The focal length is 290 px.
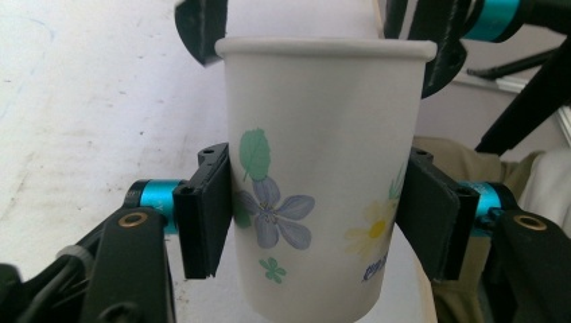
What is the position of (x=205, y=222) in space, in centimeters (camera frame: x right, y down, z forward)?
(-1.8, 1.4, 6.5)

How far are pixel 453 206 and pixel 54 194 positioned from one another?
22.6 centimetres

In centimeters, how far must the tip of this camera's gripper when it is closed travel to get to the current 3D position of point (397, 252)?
11.6

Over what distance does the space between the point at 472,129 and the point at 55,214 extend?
128.0cm

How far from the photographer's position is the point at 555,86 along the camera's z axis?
36.9 cm

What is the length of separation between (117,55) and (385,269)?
274mm

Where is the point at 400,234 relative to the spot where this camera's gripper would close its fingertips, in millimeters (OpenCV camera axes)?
(69, 43, 86)

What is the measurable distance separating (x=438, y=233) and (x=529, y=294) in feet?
0.070

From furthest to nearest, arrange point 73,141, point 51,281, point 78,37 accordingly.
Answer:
point 78,37, point 73,141, point 51,281

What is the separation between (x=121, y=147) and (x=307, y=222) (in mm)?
190

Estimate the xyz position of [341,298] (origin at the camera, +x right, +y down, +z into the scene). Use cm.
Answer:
(1.6, 3.8, 8.1)

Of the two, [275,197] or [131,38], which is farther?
[131,38]

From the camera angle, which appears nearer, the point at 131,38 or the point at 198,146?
the point at 198,146

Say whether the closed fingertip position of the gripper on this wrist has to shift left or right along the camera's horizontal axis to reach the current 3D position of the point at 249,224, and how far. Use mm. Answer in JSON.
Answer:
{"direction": "left", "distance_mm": 19}

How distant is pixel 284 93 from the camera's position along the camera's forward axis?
0.198ft

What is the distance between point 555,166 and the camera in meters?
0.289

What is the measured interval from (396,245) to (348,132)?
6.37 inches

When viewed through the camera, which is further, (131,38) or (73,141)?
(131,38)

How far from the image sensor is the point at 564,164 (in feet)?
0.927

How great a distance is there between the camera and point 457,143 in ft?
1.184

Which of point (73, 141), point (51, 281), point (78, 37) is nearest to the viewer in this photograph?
point (51, 281)

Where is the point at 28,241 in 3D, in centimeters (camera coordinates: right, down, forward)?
(-15.4, 4.8, 17.4)

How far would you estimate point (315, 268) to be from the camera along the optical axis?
7.5cm

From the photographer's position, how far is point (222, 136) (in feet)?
0.732

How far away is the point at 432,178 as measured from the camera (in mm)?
71

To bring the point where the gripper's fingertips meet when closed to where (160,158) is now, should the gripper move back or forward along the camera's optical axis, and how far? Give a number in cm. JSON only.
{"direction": "forward", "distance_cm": 9.6}

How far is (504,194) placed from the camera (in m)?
0.071
